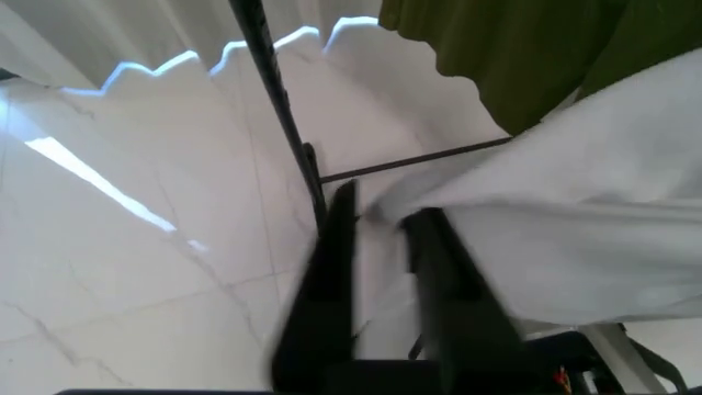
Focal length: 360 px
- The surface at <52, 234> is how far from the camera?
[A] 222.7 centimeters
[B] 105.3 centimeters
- [B]
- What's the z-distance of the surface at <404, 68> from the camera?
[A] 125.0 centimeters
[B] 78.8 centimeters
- [A]
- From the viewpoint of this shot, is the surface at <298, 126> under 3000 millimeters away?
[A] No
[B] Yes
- [B]
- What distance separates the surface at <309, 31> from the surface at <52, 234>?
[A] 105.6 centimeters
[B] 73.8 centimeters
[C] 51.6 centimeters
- [A]
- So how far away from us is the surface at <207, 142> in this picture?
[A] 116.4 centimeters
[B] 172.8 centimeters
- [A]
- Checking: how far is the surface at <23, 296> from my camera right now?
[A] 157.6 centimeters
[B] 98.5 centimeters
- [B]
